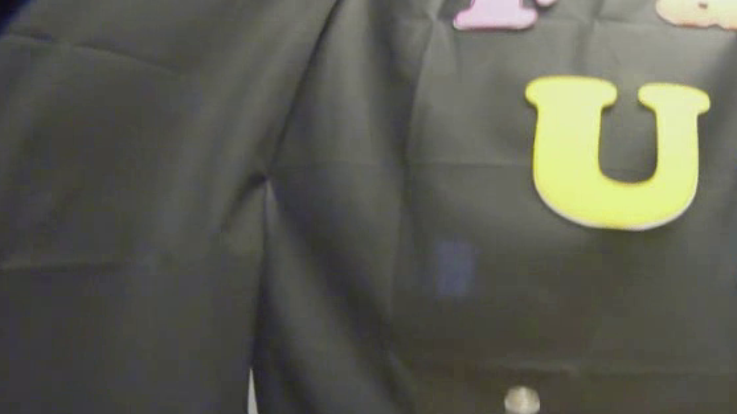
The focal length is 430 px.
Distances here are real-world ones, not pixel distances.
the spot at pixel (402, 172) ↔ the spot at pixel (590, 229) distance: 38.2 centimetres
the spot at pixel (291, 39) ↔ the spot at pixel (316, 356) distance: 82.7 centimetres
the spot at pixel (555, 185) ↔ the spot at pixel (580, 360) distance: 35.7 centimetres
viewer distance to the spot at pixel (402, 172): 84.0 centimetres
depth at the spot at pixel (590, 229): 64.7 centimetres
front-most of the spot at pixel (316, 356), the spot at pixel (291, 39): the spot at pixel (316, 356)
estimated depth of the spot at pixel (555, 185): 68.7 centimetres
